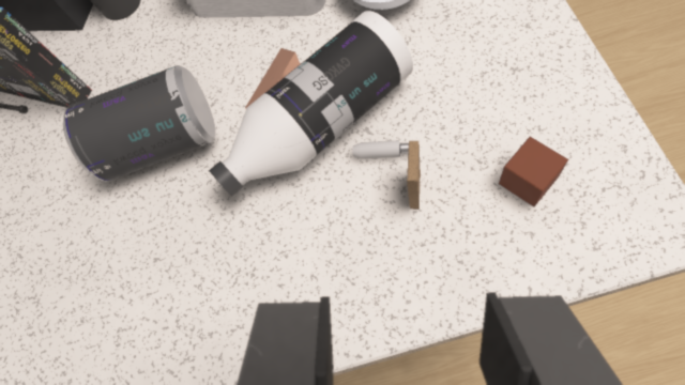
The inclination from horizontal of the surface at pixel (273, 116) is 9 degrees.
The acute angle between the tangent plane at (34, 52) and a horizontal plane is 90 degrees.
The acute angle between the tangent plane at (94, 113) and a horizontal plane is 4 degrees.
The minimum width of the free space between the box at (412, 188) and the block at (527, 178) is 6.4 cm.
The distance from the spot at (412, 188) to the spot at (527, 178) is 8.6 cm.
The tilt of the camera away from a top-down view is 25 degrees.
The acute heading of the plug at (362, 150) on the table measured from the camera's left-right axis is 1 degree.
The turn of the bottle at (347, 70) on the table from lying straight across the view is 41 degrees.
